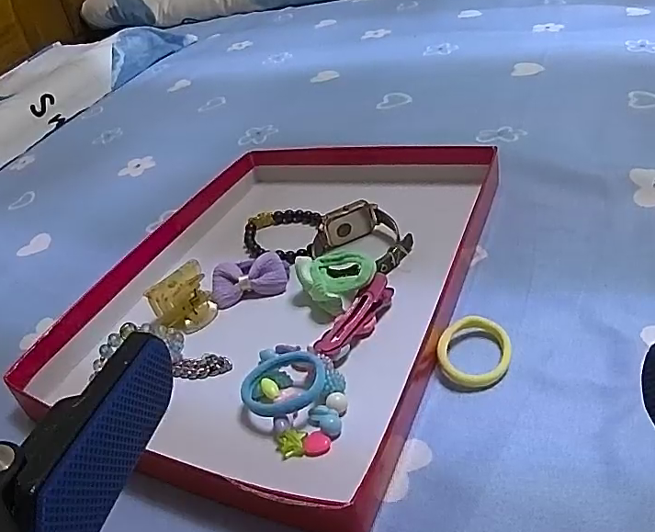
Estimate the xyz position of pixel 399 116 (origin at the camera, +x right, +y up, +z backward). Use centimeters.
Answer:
(6.6, 13.9, -51.1)

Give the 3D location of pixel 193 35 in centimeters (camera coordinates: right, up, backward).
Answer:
(-26.2, 42.0, -97.7)

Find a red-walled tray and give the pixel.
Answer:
(434, 316)

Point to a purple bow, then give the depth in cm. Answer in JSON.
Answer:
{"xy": [252, 279], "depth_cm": 33.7}

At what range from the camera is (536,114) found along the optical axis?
0.445 metres

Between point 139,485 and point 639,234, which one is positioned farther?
point 639,234

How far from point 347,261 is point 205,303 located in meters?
0.090

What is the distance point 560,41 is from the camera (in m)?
0.572

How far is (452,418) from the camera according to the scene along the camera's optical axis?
0.766 ft

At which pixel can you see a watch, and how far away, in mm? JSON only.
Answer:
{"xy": [360, 229], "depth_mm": 367}

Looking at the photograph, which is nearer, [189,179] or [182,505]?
[182,505]

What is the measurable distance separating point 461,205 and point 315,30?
581 millimetres

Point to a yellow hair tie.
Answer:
(472, 353)

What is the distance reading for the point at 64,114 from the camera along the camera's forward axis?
0.787 metres

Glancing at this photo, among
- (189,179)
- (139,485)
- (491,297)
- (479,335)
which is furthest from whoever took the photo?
(189,179)

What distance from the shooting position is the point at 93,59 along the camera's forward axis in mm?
857

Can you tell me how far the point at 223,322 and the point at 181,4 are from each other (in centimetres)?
102.1

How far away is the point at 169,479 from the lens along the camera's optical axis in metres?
0.226

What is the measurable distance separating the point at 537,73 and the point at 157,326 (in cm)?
42.9

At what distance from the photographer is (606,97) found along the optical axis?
439 millimetres

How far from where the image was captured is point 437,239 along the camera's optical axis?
1.131ft
